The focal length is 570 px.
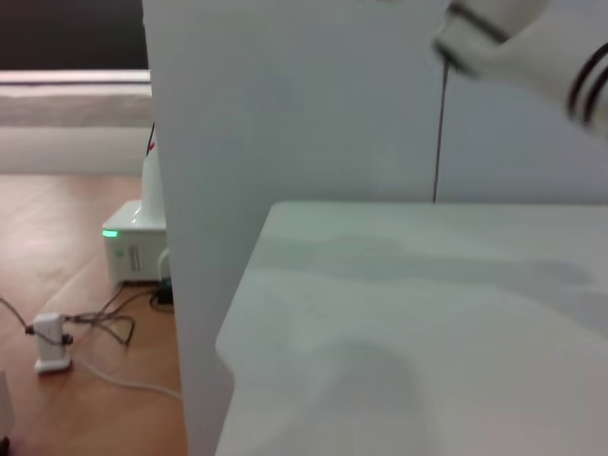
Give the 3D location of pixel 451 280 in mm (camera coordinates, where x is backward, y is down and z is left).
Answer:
(-540, 48, -132)

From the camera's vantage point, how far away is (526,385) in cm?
38.0

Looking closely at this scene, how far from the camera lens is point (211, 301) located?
34.45 inches

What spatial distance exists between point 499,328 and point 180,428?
120.3 cm

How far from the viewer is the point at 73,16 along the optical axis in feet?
15.668

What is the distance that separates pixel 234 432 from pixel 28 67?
542.6 centimetres

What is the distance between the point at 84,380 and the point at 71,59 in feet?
13.184

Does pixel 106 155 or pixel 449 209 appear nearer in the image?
pixel 449 209

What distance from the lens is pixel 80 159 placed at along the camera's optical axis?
3.796 metres

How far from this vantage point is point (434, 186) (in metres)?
0.776

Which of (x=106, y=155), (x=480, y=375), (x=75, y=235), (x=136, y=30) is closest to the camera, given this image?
(x=480, y=375)

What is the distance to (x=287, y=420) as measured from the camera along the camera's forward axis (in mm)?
345

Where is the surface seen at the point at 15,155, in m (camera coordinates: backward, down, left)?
(-3.831, -0.493, 1.942)

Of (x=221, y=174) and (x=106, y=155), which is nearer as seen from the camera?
(x=221, y=174)

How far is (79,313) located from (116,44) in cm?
348.4

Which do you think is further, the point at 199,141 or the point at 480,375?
the point at 199,141

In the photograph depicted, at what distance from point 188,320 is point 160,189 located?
1.332 m

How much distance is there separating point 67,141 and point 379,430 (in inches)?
167.98

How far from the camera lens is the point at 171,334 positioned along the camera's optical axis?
6.229 feet

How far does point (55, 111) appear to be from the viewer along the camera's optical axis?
493.6 centimetres

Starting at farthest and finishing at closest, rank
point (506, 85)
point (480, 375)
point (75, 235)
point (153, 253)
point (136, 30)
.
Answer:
point (136, 30), point (75, 235), point (153, 253), point (506, 85), point (480, 375)

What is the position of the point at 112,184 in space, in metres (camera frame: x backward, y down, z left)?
(-3.486, -0.273, 1.191)

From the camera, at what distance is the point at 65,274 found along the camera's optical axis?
2317 mm
